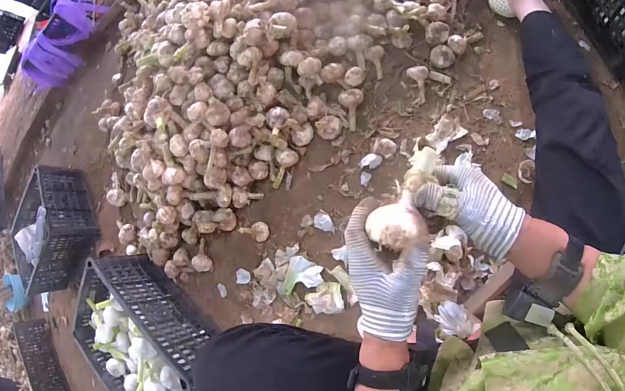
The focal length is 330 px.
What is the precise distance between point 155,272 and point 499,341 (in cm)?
86.0

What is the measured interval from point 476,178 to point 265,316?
0.606 m

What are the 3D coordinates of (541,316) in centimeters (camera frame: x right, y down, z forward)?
(22.3, 11.5, 25.2)

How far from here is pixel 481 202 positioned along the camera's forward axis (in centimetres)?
28.2

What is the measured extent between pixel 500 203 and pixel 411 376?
20.7 centimetres

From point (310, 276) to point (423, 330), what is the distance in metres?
0.288

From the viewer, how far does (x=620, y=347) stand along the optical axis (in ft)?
0.603

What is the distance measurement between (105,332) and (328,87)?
0.839m

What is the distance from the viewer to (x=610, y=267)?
21.1 cm

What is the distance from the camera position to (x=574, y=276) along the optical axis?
8.98 inches

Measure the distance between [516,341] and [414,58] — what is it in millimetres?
595

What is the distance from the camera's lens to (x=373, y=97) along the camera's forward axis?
0.700 metres

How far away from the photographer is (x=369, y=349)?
12.72 inches

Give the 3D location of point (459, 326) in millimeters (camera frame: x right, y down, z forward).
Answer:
(276, 245, 549)

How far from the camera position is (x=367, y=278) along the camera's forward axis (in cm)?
31.7

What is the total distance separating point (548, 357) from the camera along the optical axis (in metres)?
0.217

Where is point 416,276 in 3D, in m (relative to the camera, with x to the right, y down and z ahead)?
(0.095, 0.073, 0.286)

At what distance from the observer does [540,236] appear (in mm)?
253
